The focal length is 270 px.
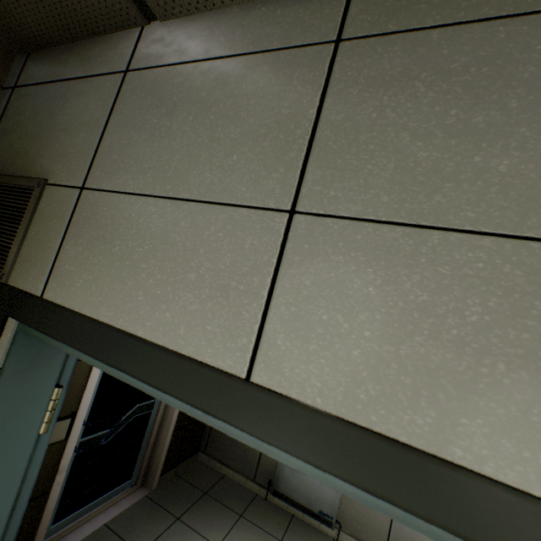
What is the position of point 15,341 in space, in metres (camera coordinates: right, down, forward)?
(-0.89, 0.25, 0.95)

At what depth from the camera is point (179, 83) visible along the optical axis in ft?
3.00

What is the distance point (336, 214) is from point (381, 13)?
55cm

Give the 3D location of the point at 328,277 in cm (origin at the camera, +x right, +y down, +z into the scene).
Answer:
(13, 2, 59)

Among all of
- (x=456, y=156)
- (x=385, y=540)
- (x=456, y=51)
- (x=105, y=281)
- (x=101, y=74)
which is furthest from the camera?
(x=385, y=540)

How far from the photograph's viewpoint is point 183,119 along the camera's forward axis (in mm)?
867

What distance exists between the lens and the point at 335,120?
0.67 m

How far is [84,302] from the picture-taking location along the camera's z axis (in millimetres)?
847

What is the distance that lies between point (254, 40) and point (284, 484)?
4165mm

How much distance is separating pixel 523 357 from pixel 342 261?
1.11 ft

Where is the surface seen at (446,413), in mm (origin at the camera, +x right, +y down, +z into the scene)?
(305, 248, 468)

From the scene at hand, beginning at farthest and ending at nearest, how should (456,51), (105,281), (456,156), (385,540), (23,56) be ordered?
(385,540)
(23,56)
(105,281)
(456,51)
(456,156)

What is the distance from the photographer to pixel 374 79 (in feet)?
2.15

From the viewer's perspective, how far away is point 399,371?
0.51 m

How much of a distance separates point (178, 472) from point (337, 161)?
4.28 meters

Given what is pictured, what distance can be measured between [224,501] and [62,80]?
163 inches

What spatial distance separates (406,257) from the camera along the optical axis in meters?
0.54

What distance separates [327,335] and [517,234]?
39cm

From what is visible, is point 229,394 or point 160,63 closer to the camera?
point 229,394

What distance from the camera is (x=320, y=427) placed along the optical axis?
0.52 meters

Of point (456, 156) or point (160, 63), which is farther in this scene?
point (160, 63)

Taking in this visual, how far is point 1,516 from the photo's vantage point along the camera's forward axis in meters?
1.01

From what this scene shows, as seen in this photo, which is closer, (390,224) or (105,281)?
(390,224)
